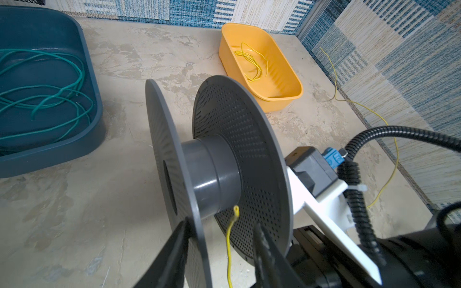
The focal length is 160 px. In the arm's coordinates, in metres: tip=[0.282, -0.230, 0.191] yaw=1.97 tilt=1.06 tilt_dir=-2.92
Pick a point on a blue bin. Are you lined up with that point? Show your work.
Blue bin: pixel (34, 28)
Going straight down, the gripper lands at: (183, 242)
Error right in the image ≈ -0.286 m
Error up in the image ≈ 0.284 m
Image right, in the arm's axes = (cos(yaw), sin(yaw)) = (cos(1.97), sin(1.97)) = (-0.389, 0.921)
Image up, in the arm's axes = (-sin(yaw), cos(yaw)) = (-0.921, -0.389)
Move = error right × image right + error up × image up = -0.286 × (-0.389, 0.921) + 0.284 × (-0.921, -0.389) = (-0.150, -0.374) m
Target = tip + move = (0.282, -0.230) + (-0.150, -0.374) = (0.132, -0.604) m
Distance to move = √((-0.150)² + (-0.374)²) = 0.403 m
Lined up (within 0.02 m)? 0.403 ≥ 0.02, so no
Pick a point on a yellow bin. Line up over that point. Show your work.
Yellow bin: pixel (276, 89)
Going straight down, the gripper lands at: (183, 242)
Error right in the image ≈ 0.216 m
Error up in the image ≈ 0.351 m
Image right, in the arm's axes = (cos(yaw), sin(yaw)) = (cos(1.97), sin(1.97)) = (-0.389, 0.921)
Image up, in the arm's axes = (-sin(yaw), cos(yaw)) = (-0.921, -0.389)
Move = error right × image right + error up × image up = 0.216 × (-0.389, 0.921) + 0.351 × (-0.921, -0.389) = (-0.407, 0.062) m
Target = tip + move = (0.282, -0.230) + (-0.407, 0.062) = (-0.125, -0.168) m
Distance to move = √((-0.407)² + 0.062²) = 0.412 m
Already lined up (within 0.02 m)? 0.412 ≥ 0.02, so no
